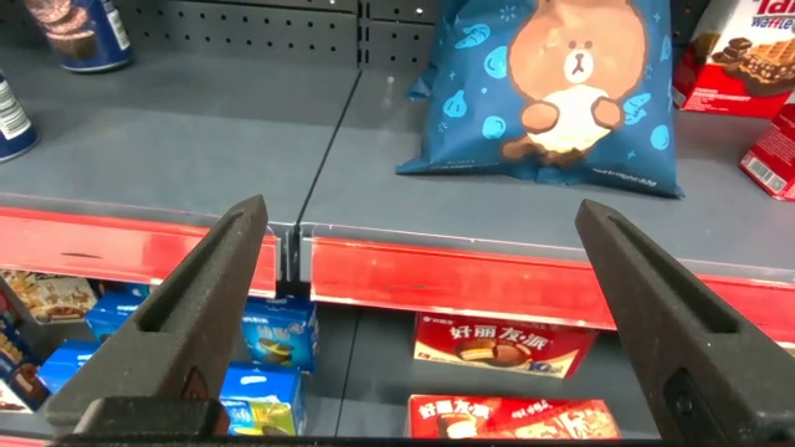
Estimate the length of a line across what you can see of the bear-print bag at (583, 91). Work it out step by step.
Real size ≈ 16.1 cm
Opposite edges: (435, 78), (669, 99)
Size in pixels = √((669 - 435)² + (99 - 78)²) = 235 px
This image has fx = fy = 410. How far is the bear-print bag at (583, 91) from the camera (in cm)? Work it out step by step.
Distance from the camera = focal length · real size / size in pixels = 410 · 16.1 / 235 = 28.1 cm
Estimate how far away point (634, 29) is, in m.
0.271
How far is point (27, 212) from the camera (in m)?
0.256
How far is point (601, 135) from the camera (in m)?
0.285
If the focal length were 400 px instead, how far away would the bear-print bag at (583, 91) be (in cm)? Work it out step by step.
Distance from the camera = focal length · real size / size in pixels = 400 · 16.1 / 235 = 27.4 cm
